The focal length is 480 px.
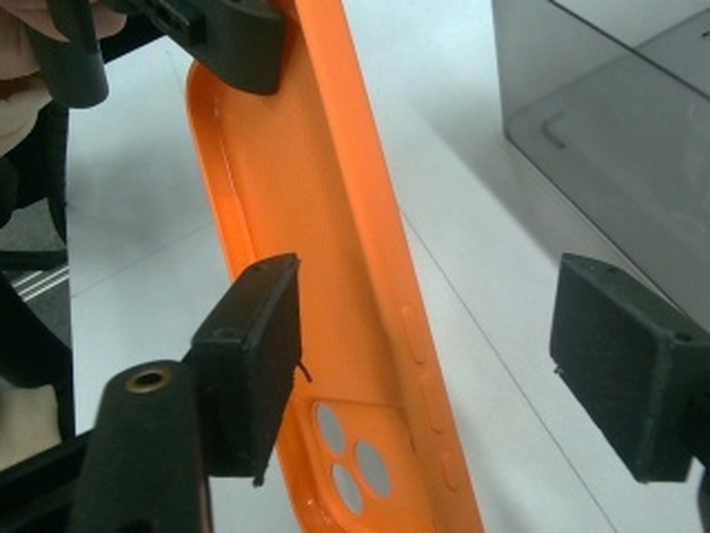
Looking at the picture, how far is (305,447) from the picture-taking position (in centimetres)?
16.1

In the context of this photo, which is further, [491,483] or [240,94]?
[491,483]

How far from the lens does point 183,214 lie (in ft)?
1.03

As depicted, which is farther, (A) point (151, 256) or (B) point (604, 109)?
(A) point (151, 256)

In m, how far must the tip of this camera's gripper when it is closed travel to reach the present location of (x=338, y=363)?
0.04

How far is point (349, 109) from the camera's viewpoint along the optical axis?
93mm

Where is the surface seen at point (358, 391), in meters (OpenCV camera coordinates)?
(0.001, 0.034, 0.132)

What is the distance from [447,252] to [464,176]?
1.94 inches

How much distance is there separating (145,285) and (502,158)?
0.715 ft

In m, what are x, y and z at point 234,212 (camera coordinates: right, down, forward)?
(-0.039, -0.018, 0.161)

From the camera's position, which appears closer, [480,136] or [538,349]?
[538,349]

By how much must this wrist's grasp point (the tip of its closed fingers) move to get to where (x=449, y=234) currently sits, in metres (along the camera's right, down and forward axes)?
(0.033, -0.023, 0.135)

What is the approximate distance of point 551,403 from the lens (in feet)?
0.62

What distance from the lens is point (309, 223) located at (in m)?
0.13

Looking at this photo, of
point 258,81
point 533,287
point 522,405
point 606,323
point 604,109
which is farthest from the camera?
point 533,287

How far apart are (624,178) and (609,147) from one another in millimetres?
14

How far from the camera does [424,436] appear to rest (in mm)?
92

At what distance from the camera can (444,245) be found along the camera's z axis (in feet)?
0.80

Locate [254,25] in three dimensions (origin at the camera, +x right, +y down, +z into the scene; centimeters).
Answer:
(-2.3, -5.4, 11.0)

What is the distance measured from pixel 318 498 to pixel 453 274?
0.12m

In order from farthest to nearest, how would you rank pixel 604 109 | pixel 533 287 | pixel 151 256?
pixel 151 256 > pixel 533 287 > pixel 604 109

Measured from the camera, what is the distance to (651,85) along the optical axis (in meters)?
0.14

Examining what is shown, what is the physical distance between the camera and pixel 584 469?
0.17 meters

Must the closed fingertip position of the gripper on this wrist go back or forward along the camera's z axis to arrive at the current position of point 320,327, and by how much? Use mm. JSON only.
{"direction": "forward", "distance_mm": 28}

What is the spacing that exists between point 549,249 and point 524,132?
0.207 feet

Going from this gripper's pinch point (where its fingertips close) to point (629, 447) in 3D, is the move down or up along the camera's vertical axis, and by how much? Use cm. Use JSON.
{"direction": "down", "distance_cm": 2.2}
